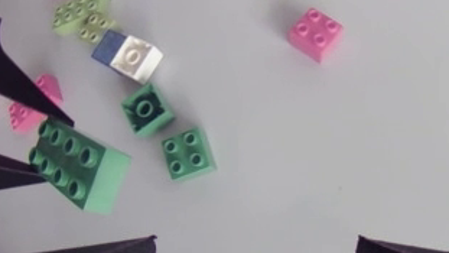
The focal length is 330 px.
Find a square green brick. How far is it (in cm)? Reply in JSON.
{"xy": [146, 107], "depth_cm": 24.8}
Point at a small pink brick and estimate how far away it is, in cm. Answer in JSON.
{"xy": [316, 32], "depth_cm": 23.4}
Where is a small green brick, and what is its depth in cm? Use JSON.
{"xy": [75, 162], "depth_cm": 13.8}
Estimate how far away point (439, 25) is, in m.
0.242
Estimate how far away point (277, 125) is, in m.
0.248
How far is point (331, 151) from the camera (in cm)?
24.0
